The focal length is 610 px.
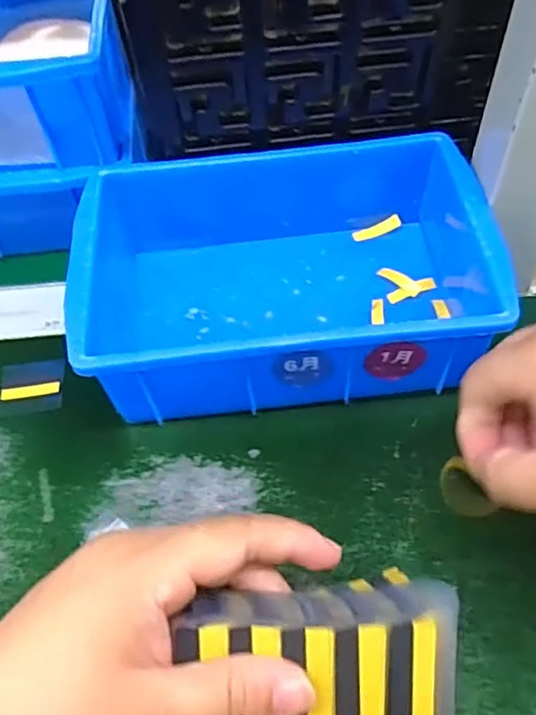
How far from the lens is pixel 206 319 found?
0.345m

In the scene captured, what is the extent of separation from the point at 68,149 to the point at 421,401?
0.754ft

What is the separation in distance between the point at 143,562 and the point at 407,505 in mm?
140

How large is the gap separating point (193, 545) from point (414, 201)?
253 millimetres

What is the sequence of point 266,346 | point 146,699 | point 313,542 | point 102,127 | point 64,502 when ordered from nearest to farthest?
point 146,699, point 313,542, point 266,346, point 64,502, point 102,127

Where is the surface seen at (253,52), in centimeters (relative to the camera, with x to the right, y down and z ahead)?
(-0.7, -14.4, 29.2)

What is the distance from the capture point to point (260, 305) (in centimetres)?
35.1

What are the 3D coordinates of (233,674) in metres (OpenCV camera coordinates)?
(-0.010, 0.094, 0.179)

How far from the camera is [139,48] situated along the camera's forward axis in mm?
280

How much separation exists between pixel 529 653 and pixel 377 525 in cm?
7.8

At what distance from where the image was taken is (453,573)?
25.9 cm

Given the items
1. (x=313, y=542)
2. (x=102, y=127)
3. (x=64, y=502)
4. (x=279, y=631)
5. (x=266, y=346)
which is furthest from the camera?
(x=102, y=127)

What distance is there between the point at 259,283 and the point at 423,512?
0.536 feet

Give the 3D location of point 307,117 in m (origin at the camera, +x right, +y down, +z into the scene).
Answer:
(0.021, -0.129, 0.332)

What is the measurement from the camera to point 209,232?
37.0 cm

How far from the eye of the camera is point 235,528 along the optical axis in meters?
0.199

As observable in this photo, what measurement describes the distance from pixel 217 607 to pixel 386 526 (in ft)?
0.323

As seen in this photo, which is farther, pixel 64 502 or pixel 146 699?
pixel 64 502

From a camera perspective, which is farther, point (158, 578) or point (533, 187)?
point (533, 187)

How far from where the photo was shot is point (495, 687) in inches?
9.15

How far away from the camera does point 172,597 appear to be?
0.183 m

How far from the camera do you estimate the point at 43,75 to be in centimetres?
29.7
